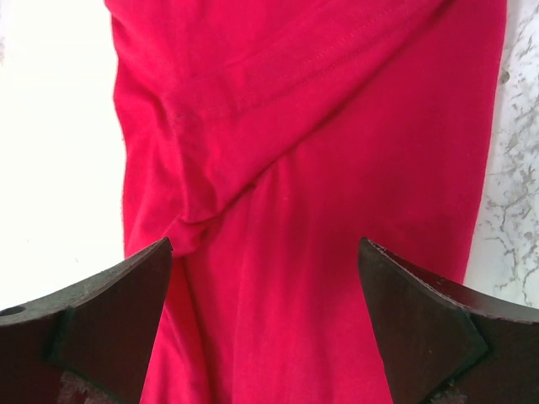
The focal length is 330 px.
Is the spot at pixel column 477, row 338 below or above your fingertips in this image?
below
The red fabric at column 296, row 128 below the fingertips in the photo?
no
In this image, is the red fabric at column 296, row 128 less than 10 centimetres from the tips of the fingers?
yes
